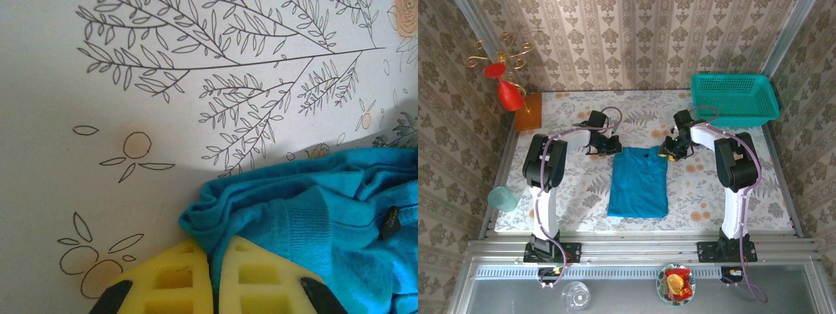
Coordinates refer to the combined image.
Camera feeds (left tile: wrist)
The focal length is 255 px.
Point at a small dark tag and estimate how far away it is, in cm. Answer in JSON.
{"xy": [389, 222], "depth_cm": 13.1}
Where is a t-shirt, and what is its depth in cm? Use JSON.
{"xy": [326, 222], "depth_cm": 9.3}
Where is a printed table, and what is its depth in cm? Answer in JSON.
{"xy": [131, 78], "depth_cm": 7.1}
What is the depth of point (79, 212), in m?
0.07
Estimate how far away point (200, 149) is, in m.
0.09
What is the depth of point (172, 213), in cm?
8.7
